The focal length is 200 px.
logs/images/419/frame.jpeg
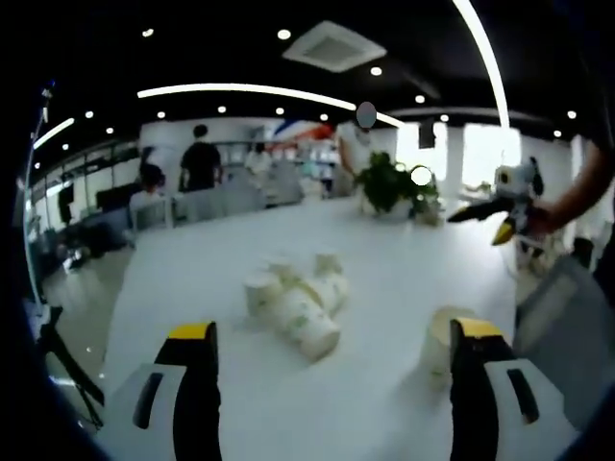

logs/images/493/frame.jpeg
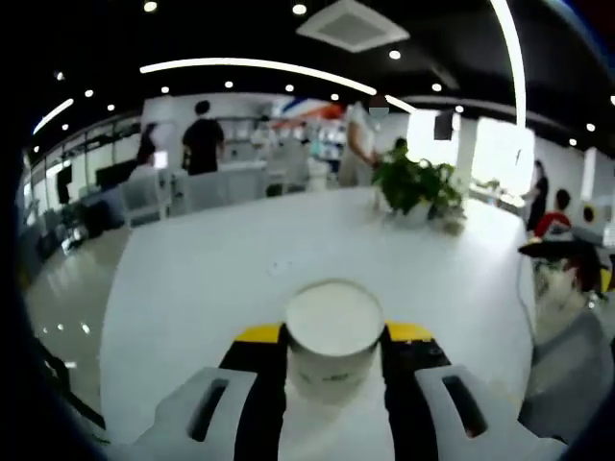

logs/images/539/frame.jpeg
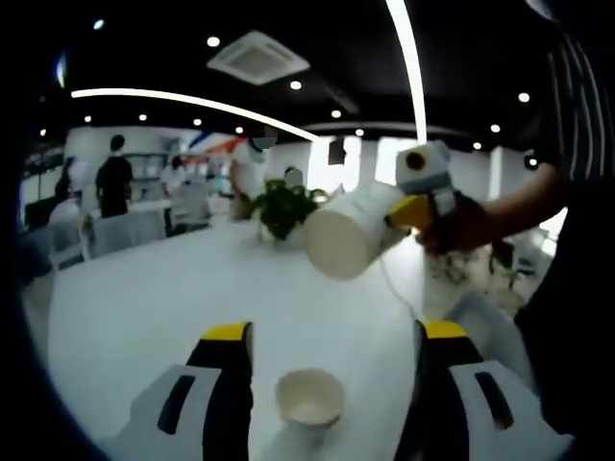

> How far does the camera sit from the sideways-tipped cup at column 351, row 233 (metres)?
0.137 metres
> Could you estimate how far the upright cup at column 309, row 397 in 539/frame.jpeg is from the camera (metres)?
0.161 metres
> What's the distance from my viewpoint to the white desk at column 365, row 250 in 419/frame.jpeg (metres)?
0.598 metres
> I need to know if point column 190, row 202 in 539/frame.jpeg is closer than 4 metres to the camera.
yes
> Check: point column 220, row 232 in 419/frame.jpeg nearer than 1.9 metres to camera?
yes
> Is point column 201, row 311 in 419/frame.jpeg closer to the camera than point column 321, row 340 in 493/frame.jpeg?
no
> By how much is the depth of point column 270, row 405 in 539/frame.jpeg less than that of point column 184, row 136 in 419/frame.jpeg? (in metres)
3.118 metres
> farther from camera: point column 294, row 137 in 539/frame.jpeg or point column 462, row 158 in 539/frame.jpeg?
point column 294, row 137 in 539/frame.jpeg
